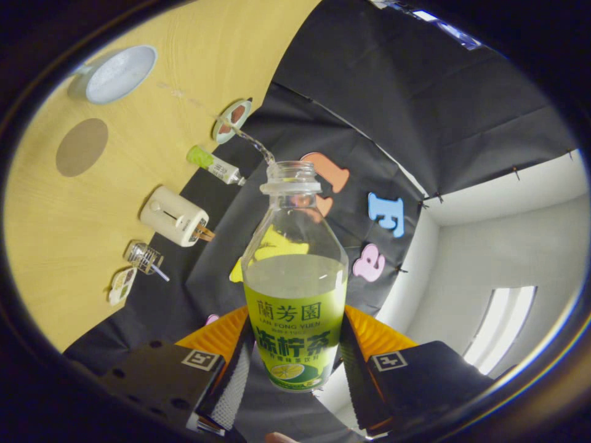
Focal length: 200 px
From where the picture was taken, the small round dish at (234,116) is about 56.8 cm away.
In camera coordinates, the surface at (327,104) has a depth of 94.0 cm.
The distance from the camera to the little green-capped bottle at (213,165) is 55.0 cm.
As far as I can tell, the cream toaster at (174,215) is 46.2 cm from the camera.
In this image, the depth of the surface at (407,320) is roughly 144.1 cm.
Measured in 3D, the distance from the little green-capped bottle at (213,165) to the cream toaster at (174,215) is 21.2 cm.
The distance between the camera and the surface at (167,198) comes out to 45.3 cm.
